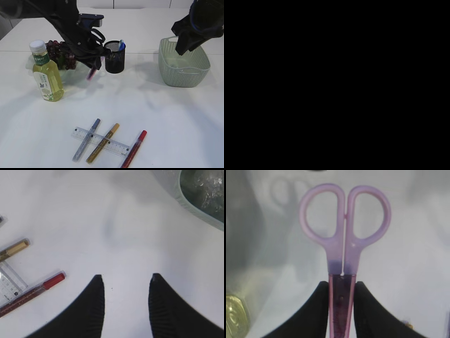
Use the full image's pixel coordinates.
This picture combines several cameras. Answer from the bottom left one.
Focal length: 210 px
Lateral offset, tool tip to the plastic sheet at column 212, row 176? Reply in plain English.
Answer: For the plastic sheet at column 212, row 176: 127 millimeters to the right.
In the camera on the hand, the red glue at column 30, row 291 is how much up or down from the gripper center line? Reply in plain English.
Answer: Looks like 147 millimeters down.
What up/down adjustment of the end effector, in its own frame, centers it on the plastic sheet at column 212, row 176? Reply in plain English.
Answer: Should be 29 millimeters up.
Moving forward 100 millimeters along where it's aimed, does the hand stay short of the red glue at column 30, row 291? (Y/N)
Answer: Y
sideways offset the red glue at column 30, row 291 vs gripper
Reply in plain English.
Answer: Best guess: 151 millimeters to the left.
